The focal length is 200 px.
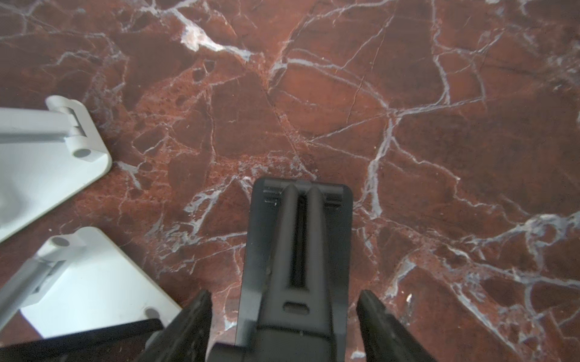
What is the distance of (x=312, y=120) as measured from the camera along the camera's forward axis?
0.542 ft

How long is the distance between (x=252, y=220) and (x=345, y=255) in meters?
0.065

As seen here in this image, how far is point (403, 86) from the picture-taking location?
0.170m

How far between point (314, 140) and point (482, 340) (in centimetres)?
17.5

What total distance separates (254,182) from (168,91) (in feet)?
0.352

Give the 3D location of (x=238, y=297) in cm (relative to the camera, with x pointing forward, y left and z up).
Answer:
(14.4, 3.2, -7.6)

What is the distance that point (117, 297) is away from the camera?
13.5 centimetres

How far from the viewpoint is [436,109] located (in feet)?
0.546

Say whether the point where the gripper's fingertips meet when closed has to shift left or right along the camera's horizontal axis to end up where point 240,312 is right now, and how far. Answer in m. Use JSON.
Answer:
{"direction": "left", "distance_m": 0.029}

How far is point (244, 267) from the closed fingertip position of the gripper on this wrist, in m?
0.049

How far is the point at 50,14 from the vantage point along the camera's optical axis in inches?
7.19

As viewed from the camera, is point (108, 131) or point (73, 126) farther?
point (108, 131)

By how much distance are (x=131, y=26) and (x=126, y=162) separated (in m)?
0.116

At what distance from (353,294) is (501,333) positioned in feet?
0.339

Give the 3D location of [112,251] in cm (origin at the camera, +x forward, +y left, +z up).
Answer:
(14.1, 11.8, -4.5)

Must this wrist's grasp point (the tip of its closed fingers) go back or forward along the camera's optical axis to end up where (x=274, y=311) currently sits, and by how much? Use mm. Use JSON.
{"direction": "back", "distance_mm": 25}

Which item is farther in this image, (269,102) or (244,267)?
(269,102)

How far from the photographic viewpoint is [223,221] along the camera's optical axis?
0.153 meters

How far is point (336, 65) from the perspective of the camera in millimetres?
173

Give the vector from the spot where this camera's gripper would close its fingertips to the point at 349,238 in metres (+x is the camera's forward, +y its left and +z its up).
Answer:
(0.041, -0.043, 0.016)

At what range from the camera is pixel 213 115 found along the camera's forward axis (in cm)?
16.6

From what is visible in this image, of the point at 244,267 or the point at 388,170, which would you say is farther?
the point at 388,170

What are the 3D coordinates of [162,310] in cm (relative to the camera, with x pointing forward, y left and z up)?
(13.4, 7.9, -7.9)

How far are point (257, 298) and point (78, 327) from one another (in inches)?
4.60

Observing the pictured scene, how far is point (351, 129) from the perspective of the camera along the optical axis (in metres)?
0.164
